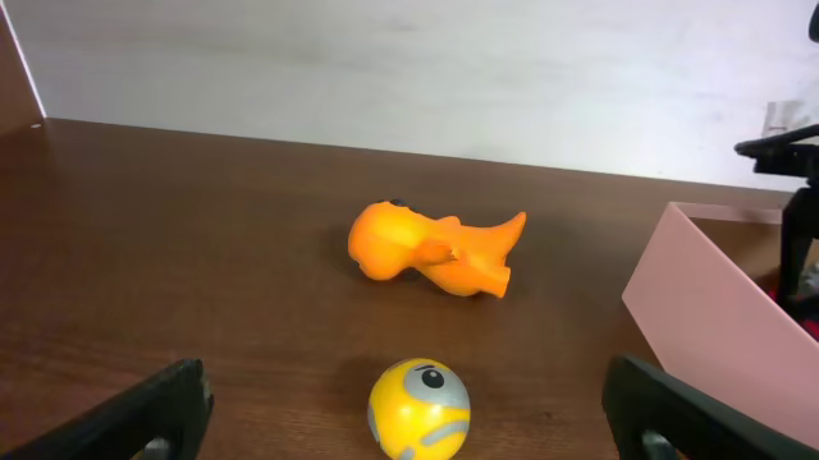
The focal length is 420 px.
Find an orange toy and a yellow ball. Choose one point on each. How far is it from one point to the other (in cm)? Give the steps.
Orange toy: pixel (402, 240), depth: about 33.2 cm
Yellow ball: pixel (419, 398), depth: about 22.0 cm
Offset across the image: about 8.2 cm
Depth offset = 33.2 - 22.0 = 11.2 cm
Total distance = sqrt(offset across the image^2 + depth offset^2) = sqrt(8.2^2 + 11.2^2) = 13.9 cm
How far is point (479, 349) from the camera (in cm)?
31.5
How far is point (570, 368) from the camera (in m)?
0.31
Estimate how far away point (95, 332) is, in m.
0.29
